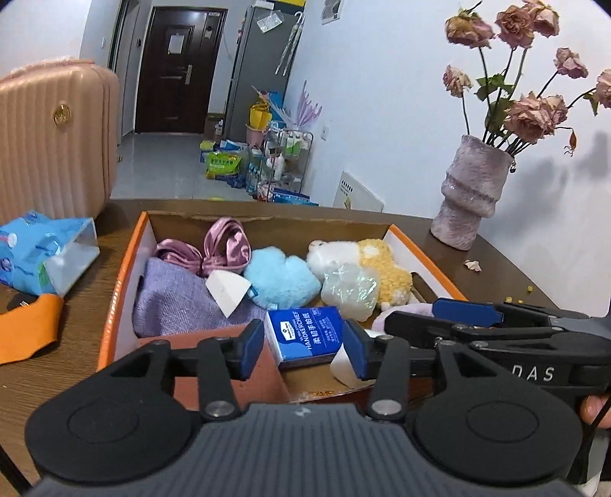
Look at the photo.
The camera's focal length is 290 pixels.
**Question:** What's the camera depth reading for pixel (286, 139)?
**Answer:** around 5.9 ft

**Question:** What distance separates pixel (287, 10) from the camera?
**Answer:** around 6.8 ft

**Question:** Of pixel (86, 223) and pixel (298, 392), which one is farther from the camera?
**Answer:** pixel (86, 223)

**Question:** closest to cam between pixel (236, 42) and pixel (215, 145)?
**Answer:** pixel (215, 145)

